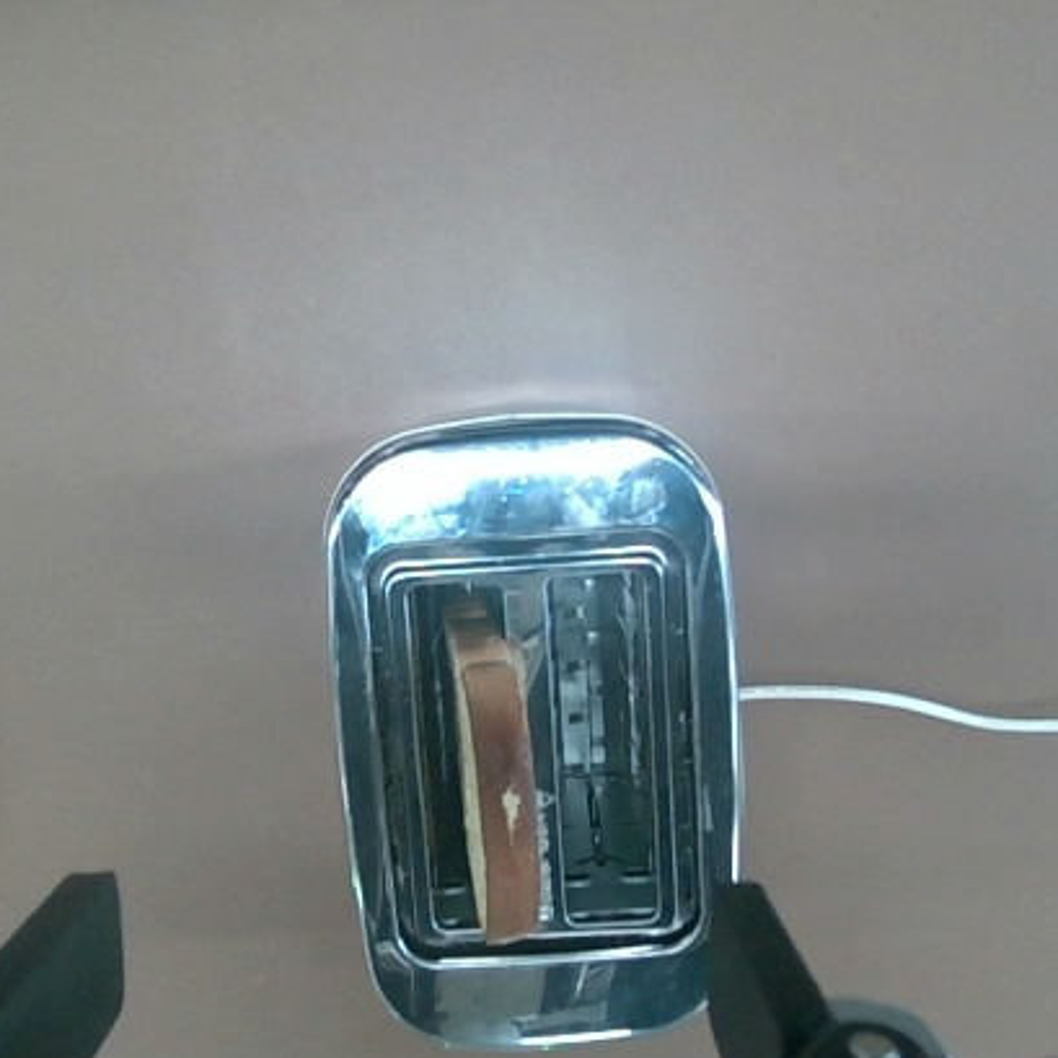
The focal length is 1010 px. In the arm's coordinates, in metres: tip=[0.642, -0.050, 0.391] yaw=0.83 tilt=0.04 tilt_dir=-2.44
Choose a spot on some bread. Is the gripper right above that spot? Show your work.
Bread: at (490, 666)
Going straight down, the gripper lands at: (479, 646)
Gap right in the image ≈ 0.005 m
Gap up in the image ≈ -0.004 m
Image right, in the arm's axes = (cos(yaw), sin(yaw)) = (cos(0.83), sin(0.83)) = (0.675, 0.738)
Image up, in the arm's axes = (-sin(yaw), cos(yaw)) = (-0.738, 0.675)
Move = gap right * image right + gap up * image up = 0.005 * (0.675, 0.738) + (-0.004) * (-0.738, 0.675) = (0.006, 0.001) m
Goal = tip + move = (0.642, -0.050) + (0.006, 0.001) = (0.648, -0.049) m
Distance to move = sqrt(0.006^2 + 0.001^2) = 0.006 m
Lined up (within 0.02 m)? 0.006 < 0.02, so yes
